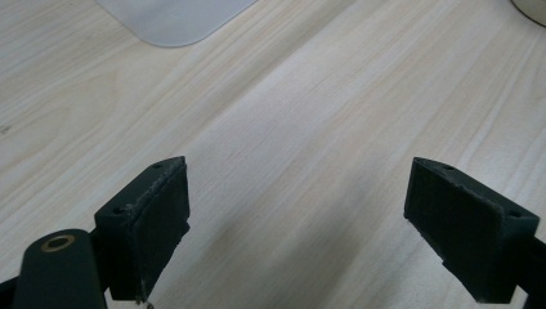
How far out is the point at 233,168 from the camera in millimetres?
136

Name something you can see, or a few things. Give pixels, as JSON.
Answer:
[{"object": "round container", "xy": [531, 8]}]

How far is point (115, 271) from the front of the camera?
6.5cm

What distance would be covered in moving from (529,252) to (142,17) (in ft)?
0.679

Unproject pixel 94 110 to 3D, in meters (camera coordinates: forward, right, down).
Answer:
(0.147, -0.094, -0.023)

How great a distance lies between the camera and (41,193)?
130mm

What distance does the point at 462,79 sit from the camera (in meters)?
0.158

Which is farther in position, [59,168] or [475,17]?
[475,17]

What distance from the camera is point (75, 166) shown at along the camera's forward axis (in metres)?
0.135

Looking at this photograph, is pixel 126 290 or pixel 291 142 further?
pixel 291 142

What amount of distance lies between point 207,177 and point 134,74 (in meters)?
0.076

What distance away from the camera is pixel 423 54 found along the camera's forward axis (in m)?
0.165

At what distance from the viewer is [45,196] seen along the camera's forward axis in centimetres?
12.9

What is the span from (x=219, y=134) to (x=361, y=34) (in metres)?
0.107

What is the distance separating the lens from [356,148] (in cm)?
14.0

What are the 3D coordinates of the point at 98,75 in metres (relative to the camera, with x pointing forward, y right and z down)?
(0.155, -0.097, -0.044)

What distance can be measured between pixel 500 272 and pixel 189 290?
0.345 ft
